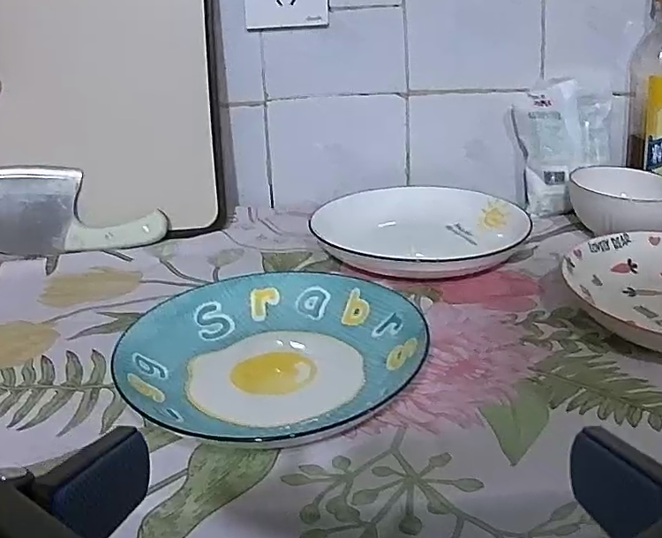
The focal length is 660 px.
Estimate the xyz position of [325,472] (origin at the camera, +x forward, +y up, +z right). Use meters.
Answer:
(0.346, -0.110, -0.003)

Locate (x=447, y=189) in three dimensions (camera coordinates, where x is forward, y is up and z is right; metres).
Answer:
(0.697, 0.086, 0.124)

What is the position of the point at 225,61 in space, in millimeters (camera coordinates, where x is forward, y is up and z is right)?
(688, 226, -115)

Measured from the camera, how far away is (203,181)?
0.681 meters

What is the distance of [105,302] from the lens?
1.836 feet

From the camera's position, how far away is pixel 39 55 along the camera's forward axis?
0.644m

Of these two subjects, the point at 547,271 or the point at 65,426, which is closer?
the point at 65,426

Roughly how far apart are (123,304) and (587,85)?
1.763 ft

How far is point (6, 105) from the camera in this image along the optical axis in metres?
0.658

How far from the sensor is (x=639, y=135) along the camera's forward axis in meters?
0.679

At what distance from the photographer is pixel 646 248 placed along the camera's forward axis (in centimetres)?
54.4

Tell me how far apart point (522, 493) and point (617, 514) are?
222mm

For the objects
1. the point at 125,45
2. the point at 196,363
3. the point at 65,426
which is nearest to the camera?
the point at 65,426

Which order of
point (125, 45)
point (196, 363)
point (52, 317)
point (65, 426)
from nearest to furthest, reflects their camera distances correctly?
point (65, 426) < point (196, 363) < point (52, 317) < point (125, 45)

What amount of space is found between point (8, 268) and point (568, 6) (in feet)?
2.183

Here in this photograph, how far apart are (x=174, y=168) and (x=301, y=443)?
0.401 meters

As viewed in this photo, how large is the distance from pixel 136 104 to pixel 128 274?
185 mm

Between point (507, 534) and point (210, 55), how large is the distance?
1.769 feet

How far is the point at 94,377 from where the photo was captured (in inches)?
17.62

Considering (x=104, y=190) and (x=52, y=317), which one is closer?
(x=52, y=317)

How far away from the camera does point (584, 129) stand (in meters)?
0.680

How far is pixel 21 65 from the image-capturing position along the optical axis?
0.646 meters

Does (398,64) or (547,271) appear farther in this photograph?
(398,64)
